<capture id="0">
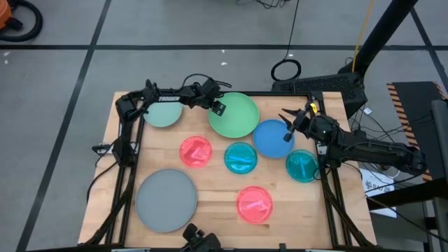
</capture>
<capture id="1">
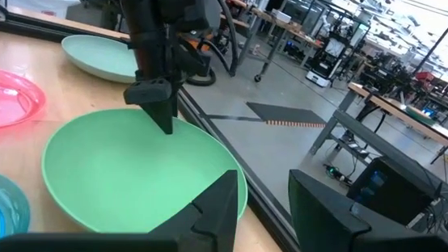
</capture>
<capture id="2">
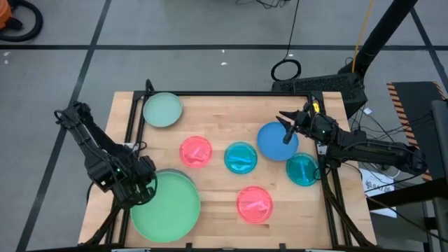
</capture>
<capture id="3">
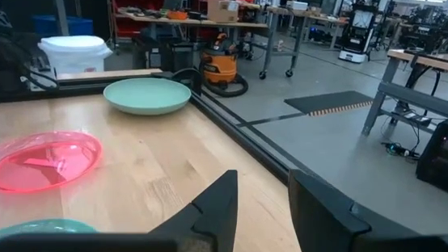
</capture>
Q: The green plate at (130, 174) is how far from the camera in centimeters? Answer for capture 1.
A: 35.8 centimetres.
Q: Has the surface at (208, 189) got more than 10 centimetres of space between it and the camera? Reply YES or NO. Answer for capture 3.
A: NO.
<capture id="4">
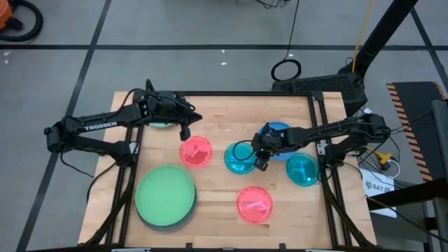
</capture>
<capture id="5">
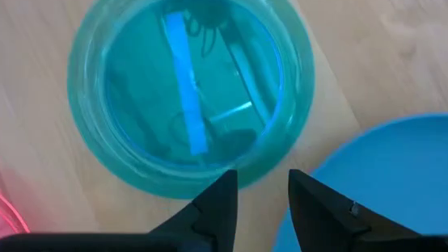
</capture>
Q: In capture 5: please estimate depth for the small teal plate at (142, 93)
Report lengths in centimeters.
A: 18.3 centimetres.
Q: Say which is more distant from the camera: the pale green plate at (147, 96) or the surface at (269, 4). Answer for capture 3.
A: The surface at (269, 4).
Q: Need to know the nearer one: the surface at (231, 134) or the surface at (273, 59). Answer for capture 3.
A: The surface at (231, 134).
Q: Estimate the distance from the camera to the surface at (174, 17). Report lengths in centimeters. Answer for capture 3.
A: 311.4 centimetres.
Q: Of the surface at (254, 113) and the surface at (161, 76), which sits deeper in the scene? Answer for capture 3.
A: The surface at (254, 113).
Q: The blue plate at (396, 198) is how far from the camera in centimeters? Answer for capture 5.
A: 16.5 centimetres.
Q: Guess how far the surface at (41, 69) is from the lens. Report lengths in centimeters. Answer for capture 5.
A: 18.9 centimetres.
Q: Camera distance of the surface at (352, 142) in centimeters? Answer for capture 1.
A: 288.1 centimetres.
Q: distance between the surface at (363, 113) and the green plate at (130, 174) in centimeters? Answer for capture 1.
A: 306.4 centimetres.
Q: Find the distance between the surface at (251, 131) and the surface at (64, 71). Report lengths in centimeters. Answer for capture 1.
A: 226.2 centimetres.
